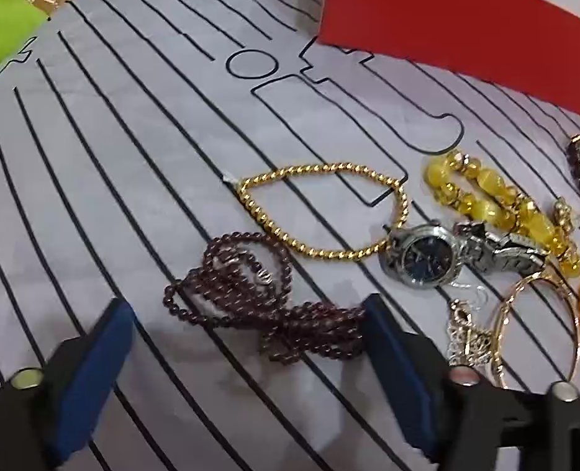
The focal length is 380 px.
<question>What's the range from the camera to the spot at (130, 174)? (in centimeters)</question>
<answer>Its depth is about 13.8 cm.</answer>
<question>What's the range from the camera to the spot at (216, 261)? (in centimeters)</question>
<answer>Its depth is about 12.8 cm.</answer>
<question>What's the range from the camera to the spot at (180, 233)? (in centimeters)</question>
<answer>Its depth is about 13.1 cm.</answer>
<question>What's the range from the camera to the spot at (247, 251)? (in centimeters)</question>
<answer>Its depth is about 13.1 cm.</answer>
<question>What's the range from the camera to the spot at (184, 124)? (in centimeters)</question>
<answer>Its depth is about 15.2 cm.</answer>
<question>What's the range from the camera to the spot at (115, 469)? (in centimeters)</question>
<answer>Its depth is about 9.4 cm.</answer>
